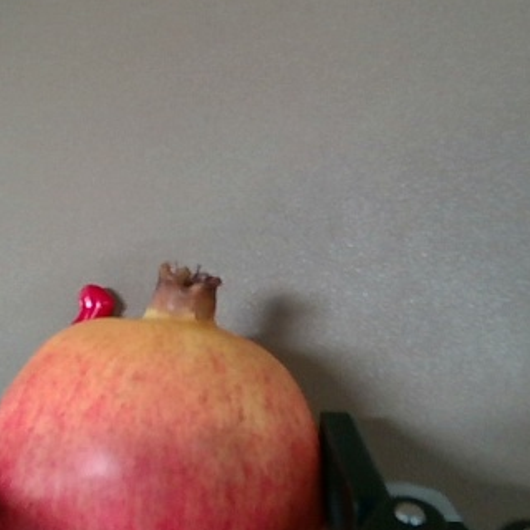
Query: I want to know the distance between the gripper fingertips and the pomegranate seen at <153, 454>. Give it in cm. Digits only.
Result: 5.3
